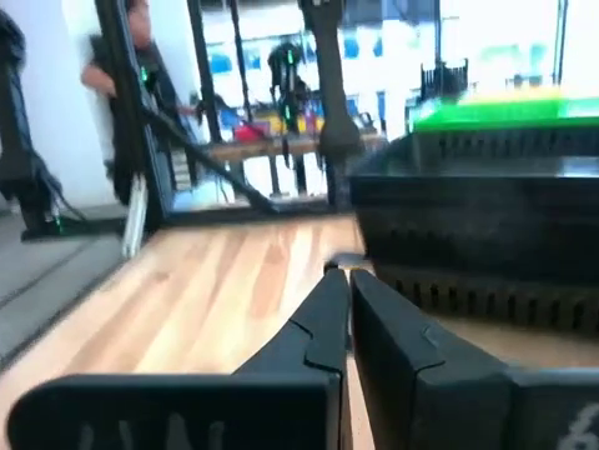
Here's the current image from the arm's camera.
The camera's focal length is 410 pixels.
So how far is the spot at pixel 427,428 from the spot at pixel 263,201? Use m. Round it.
About 0.74 meters apart.
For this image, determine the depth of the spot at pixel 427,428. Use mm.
Its depth is about 57 millimeters.
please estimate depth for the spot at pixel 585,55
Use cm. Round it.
It's 296 centimeters away.
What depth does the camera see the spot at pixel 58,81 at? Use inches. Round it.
About 131 inches from the camera.
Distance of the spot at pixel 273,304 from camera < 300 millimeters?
nope
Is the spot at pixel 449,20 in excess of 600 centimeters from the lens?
nope
